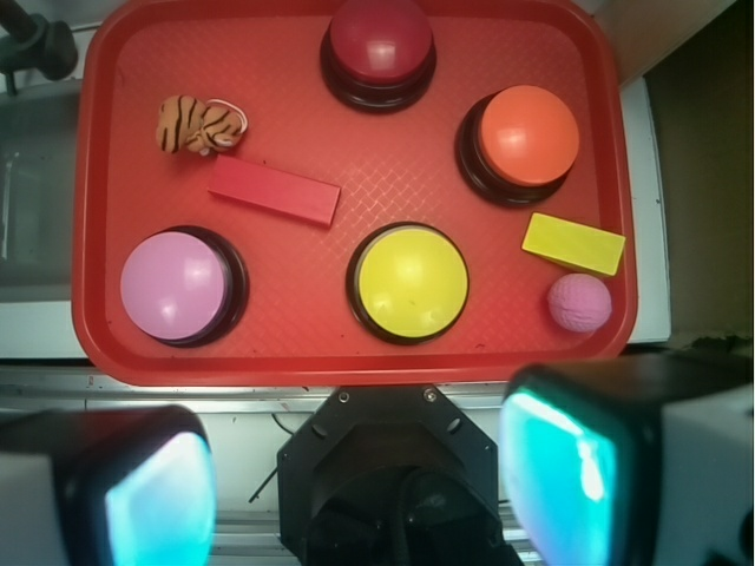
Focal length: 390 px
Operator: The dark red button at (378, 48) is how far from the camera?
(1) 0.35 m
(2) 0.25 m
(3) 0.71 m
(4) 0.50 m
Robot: (2) 0.25 m
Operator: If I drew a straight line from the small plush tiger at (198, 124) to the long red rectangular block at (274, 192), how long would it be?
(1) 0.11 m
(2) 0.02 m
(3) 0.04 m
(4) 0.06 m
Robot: (4) 0.06 m
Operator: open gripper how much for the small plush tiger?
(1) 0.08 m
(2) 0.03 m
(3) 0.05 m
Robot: (2) 0.03 m
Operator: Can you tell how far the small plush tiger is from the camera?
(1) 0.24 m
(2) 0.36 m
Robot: (1) 0.24 m
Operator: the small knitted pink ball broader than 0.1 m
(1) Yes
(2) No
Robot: (2) No
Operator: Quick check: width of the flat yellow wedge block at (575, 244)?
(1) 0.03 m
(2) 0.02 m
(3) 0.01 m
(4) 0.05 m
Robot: (1) 0.03 m
